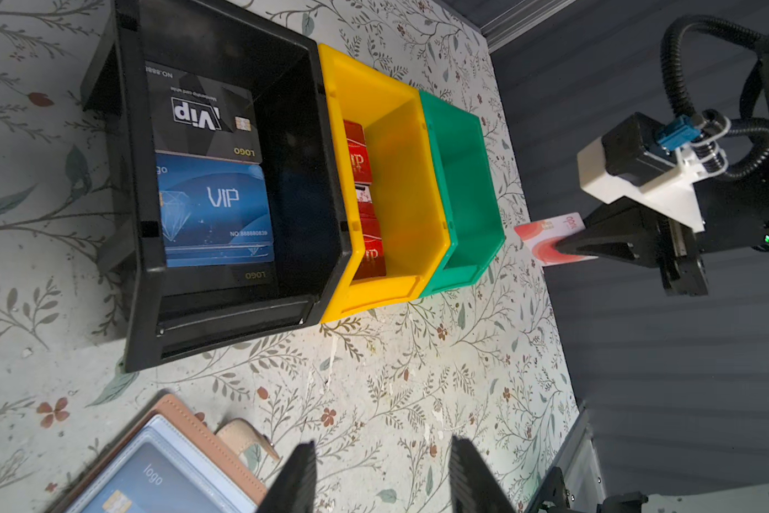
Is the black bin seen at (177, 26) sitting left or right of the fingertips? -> I'd say left.
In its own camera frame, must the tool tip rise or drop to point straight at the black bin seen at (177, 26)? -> Shift up, then it points at the black bin seen at (177, 26).
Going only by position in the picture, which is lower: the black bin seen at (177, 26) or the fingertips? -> The fingertips are lower in the picture.
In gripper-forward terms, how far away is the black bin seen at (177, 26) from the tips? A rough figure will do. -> Something like 0.17 meters.
